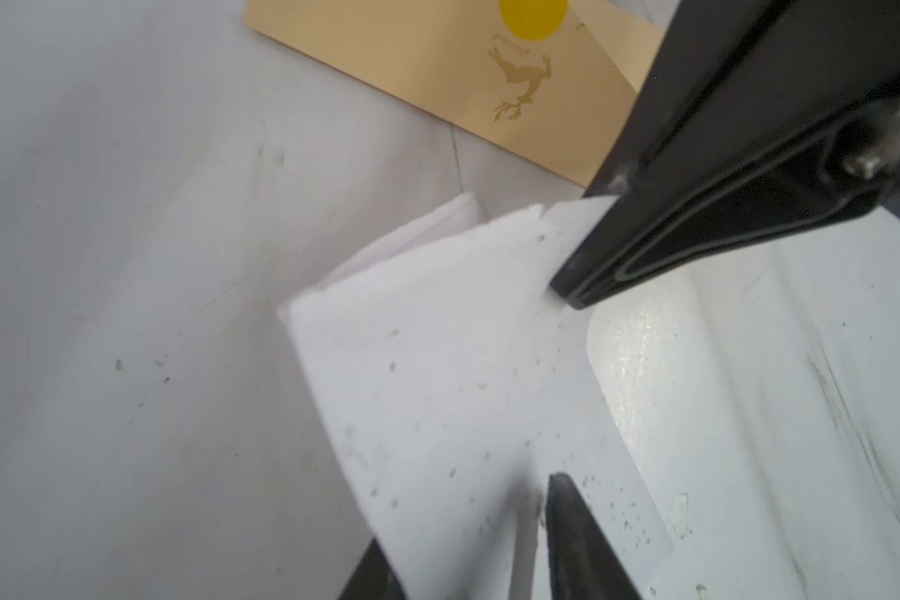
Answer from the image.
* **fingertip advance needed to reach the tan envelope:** 6.2 in
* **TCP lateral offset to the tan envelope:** Left by 1.9 in
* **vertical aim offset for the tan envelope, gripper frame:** Up by 4.0 in
